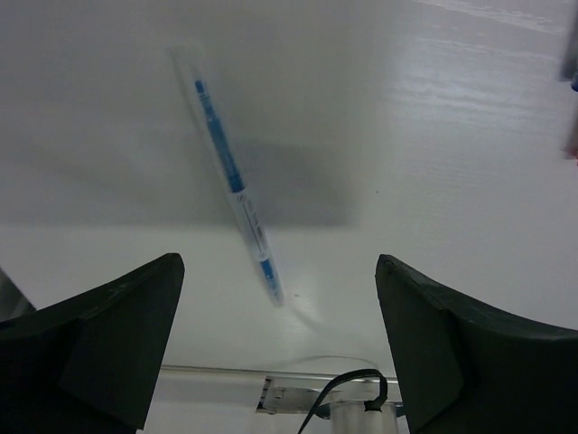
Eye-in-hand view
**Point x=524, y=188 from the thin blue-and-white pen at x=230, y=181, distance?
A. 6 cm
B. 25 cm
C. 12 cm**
C.

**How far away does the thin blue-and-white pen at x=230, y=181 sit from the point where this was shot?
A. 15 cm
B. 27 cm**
A.

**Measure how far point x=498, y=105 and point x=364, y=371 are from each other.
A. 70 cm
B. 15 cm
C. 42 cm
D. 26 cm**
D.

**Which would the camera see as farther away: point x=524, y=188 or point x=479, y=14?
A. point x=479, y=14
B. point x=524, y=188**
B.

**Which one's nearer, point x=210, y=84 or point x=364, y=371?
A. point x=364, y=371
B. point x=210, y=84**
B.

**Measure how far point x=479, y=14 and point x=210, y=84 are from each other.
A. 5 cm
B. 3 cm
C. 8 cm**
C.

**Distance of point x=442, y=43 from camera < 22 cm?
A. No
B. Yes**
B.

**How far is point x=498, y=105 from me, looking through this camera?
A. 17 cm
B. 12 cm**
B.

